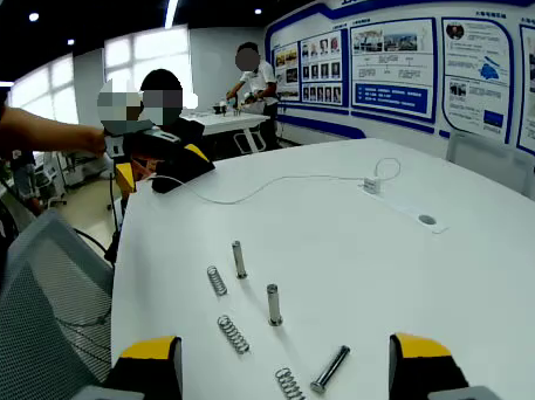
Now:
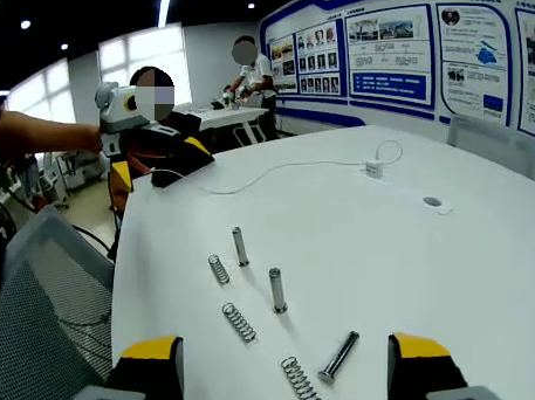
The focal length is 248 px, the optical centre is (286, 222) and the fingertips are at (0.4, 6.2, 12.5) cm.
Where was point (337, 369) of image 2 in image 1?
[328, 380]
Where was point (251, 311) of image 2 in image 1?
[246, 324]
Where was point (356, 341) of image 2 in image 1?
[347, 355]
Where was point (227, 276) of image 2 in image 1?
[225, 288]
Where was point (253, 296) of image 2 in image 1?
[249, 308]
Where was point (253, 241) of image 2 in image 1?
[251, 253]
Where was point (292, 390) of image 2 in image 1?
[285, 399]
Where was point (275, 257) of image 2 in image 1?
[272, 269]
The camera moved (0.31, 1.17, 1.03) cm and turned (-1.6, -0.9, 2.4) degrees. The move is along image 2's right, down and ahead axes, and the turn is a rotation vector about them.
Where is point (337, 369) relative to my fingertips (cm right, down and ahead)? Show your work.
Match in image 1: (328, 380)
Lens distortion: too large to triangulate
Depth ~ 19.2 cm
Right of the camera ~ 4.7 cm
Down from the camera ~ 13.2 cm
From the fingertips = (right, down, depth) - fingertips = (4.7, 13.2, 19.2) - (0.4, 6.2, 12.5) = (4.3, 7.0, 6.7) cm
Between the fingers? no
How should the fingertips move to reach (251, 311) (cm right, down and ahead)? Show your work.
Match in image 1: (246, 324)
Lens distortion: small
Without the rotation = (246, 324) rotated by (1.6, 0.9, -2.4) degrees = (255, 317)
Disparity in y = 317 - 311 = 6 px, too small to triangulate
Depth ~ 26.7 cm
Right of the camera ~ -4.0 cm
Down from the camera ~ 10.1 cm
From the fingertips = (right, down, depth) - fingertips = (-4.0, 10.1, 26.7) - (0.4, 6.2, 12.5) = (-4.4, 3.9, 14.2) cm
Between the fingers? no
